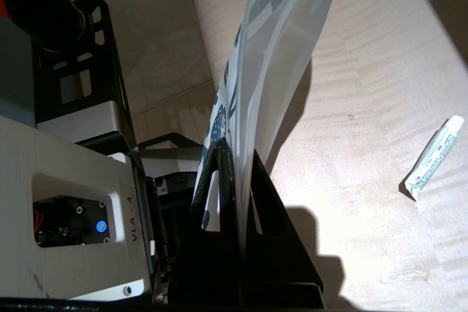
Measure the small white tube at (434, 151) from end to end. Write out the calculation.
Real size ≈ 7.1 cm
Edges: (408, 191), (459, 116)
Size in the image = sqrt((459 - 408)^2 + (191 - 116)^2) = 91 px
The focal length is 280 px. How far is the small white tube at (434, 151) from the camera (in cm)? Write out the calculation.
Distance = focal length * real size / size in the image = 280 * 7.1 / 91 = 21.8 cm
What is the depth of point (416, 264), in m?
0.208
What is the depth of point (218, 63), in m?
0.303
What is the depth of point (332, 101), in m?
0.253
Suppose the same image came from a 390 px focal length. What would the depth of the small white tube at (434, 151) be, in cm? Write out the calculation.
Distance = focal length * real size / size in the image = 390 * 7.1 / 91 = 30.4 cm
